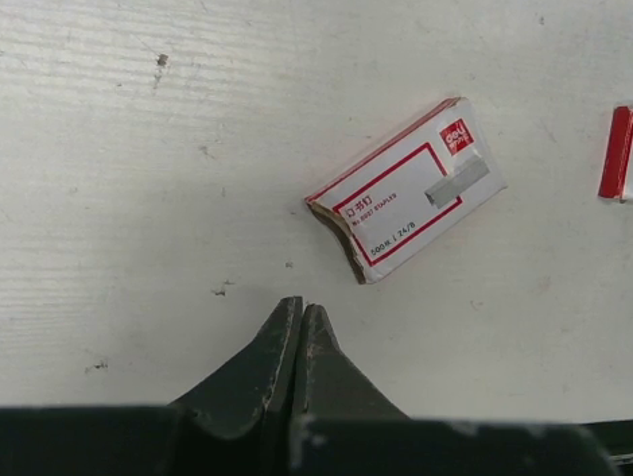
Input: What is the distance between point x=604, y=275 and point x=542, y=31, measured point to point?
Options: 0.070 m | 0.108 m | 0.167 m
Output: 0.108 m
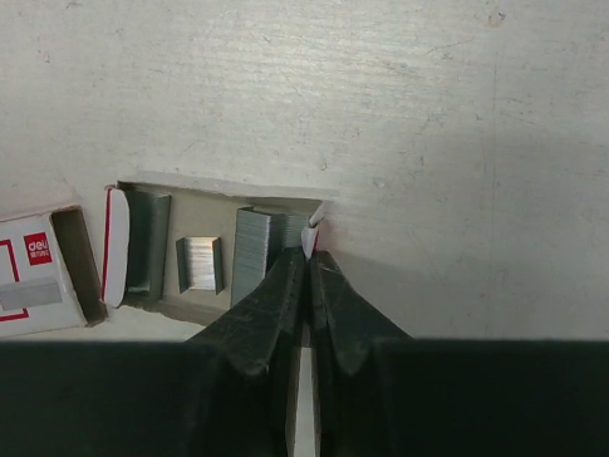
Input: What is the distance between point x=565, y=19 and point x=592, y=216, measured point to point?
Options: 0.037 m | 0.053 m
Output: 0.053 m
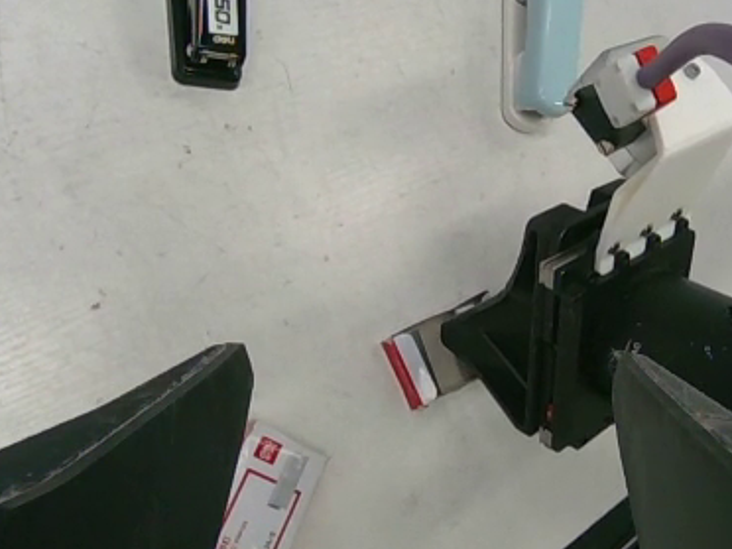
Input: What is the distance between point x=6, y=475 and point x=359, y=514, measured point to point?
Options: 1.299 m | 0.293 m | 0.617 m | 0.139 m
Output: 0.293 m
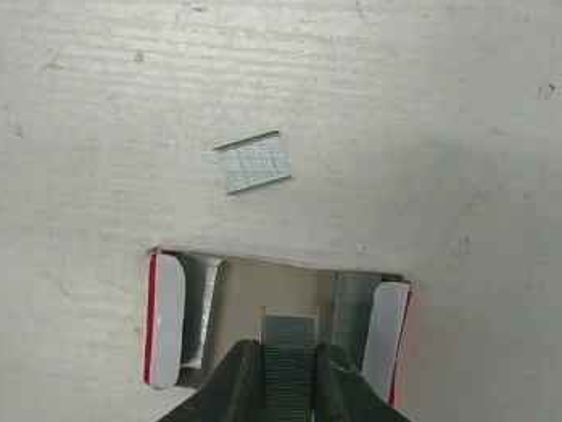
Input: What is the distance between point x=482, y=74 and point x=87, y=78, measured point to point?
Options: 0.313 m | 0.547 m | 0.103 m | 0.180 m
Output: 0.103 m
